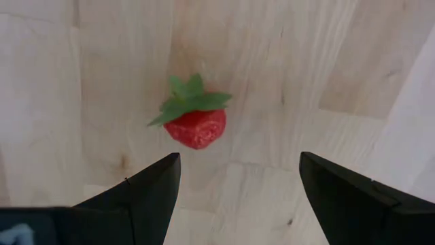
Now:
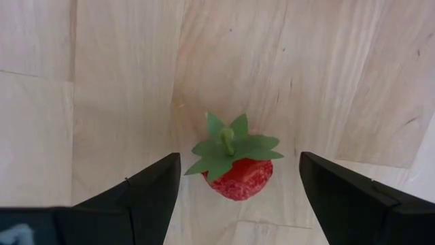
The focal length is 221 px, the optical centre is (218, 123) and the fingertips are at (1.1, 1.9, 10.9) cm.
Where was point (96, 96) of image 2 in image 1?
[100, 42]
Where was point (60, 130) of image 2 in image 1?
[69, 75]
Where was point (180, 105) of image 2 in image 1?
[178, 52]
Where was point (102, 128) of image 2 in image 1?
[107, 75]
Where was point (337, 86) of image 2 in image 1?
[325, 37]
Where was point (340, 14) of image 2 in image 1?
out of view
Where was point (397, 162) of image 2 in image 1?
[374, 114]
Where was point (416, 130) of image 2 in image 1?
[396, 82]
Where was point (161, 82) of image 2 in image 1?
[160, 29]
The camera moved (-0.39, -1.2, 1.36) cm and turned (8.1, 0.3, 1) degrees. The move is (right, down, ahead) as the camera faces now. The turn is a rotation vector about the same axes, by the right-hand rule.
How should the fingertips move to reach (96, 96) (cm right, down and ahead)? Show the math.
In image 1: (100, 42)
Lens distortion: small
With the camera's turn undone = (100, 42) rotated by (-8.1, -0.3, -1) degrees = (102, 78)
Shift in y = 78 − 96 = -18 px
Pixels from centre = 78 − 123 = -45 px
Depth = (focal length × move down − pixels from centre × move ahead) ÷ shift = (221 × (-1.2) − (-45) × 1.36) ÷ (-18) = (-265.2 − (-61.2)) ÷ (-18) = -204 ÷ (-18) = 11.3 cm
Right of the camera = (x − centre x) × depth ÷ focal length = (96 − 218) × 11.3 ÷ 221 = -6.2 cm
Down from the camera = (y − centre y) × depth ÷ focal length = (96 − 123) × 11.3 ÷ 221 = -1.4 cm
From the fingertips = (right, down, depth) − fingertips = (-6.2, -1.4, 11.3) − (1.1, 1.9, 10.9) = (-7.3, -3.3, 0.4) cm
Between the fingers? no
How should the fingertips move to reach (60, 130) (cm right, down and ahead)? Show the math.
In image 1: (69, 75)
Lens distortion: small
With the camera's turn undone = (69, 75) rotated by (-8.1, -0.3, -1) degrees = (70, 109)
Shift in y = 109 − 130 = -21 px
Pixels from centre = 109 − 123 = -14 px
Depth = (focal length × move down − pixels from centre × move ahead) ÷ shift = (221 × (-1.2) − (-14) × 1.36) ÷ (-21) = (-265.2 − (-19.04)) ÷ (-21) = -246.16 ÷ (-21) = 11.7 cm
Right of the camera = (x − centre x) × depth ÷ focal length = (60 − 218) × 11.7 ÷ 221 = -8.4 cm
Down from the camera = (y − centre y) × depth ÷ focal length = (130 − 123) × 11.7 ÷ 221 = 0.4 cm
From the fingertips = (right, down, depth) − fingertips = (-8.4, 0.4, 11.7) − (1.1, 1.9, 10.9) = (-9.5, -1.5, 0.8) cm
Between the fingers? no
